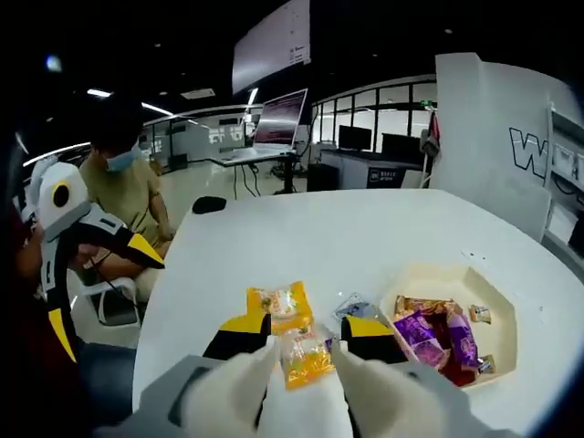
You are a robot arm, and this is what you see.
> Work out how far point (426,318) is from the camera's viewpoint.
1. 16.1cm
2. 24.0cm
1.
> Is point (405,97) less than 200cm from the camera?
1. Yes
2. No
2.
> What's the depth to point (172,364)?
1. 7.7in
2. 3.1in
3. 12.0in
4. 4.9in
4.
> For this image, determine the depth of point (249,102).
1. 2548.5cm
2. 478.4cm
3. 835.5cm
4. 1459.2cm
2.
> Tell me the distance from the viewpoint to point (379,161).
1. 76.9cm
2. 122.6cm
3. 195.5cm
3.
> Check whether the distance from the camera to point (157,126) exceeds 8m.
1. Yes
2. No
2.
